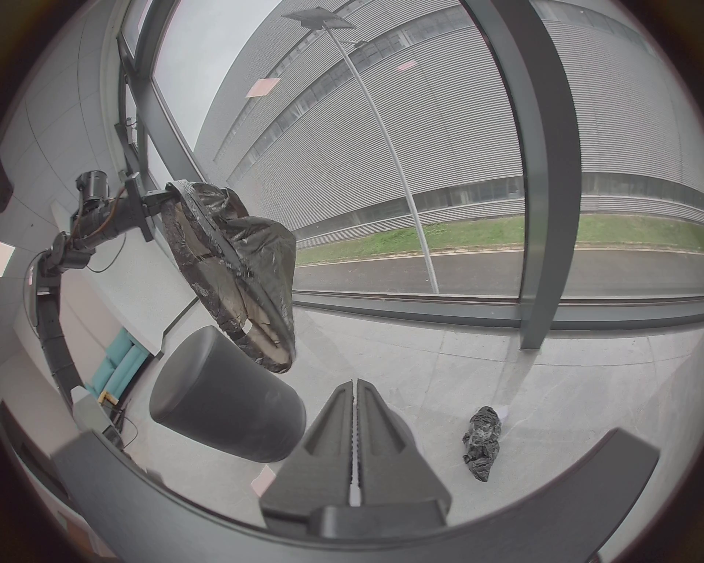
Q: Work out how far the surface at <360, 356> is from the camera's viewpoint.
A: I'd estimate 72.6 cm.
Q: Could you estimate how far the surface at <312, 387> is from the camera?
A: I'd say 70.4 cm.
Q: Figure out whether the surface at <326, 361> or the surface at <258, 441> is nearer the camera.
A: The nearer one is the surface at <258, 441>.
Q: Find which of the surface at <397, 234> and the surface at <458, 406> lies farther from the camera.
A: The surface at <397, 234> is further away.
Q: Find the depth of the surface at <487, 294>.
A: Somewhere near 57.6 cm.
